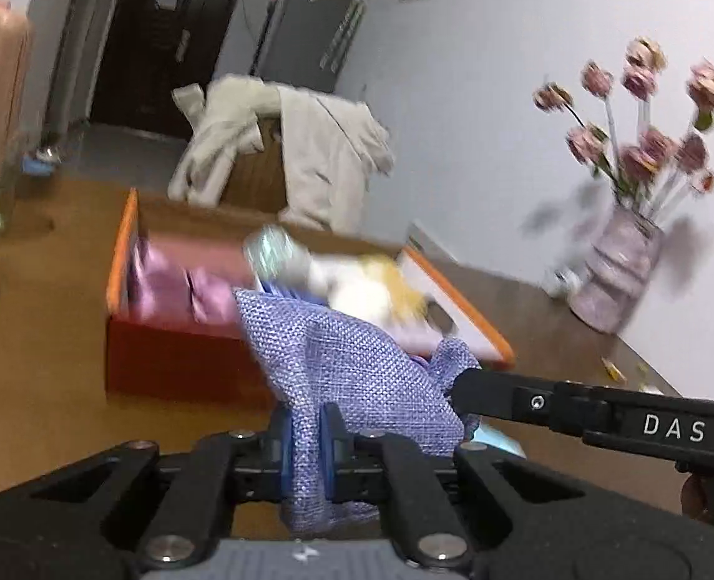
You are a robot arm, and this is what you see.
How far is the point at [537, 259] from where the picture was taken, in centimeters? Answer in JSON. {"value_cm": 115.3}
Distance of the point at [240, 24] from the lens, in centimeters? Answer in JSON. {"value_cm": 393.3}
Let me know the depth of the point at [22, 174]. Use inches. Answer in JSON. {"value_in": 20.9}
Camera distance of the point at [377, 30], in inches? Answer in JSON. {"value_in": 95.3}
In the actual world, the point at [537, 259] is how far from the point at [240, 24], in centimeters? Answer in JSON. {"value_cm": 406.8}
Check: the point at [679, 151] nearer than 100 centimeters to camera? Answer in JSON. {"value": true}
